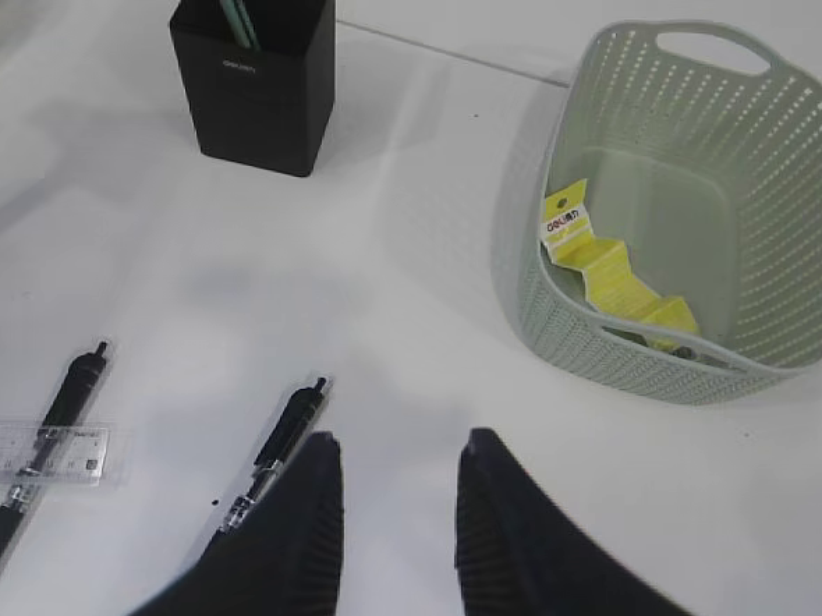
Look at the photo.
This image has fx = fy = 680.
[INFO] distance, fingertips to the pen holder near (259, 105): 12.5 in
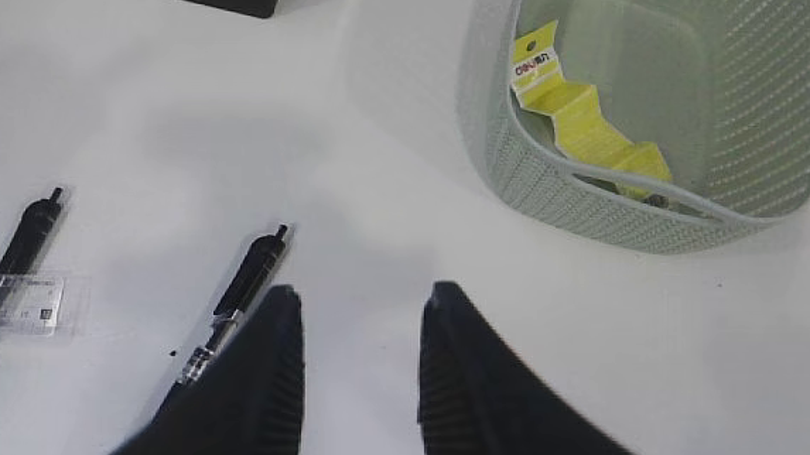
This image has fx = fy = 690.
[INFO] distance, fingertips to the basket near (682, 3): 16.3 in
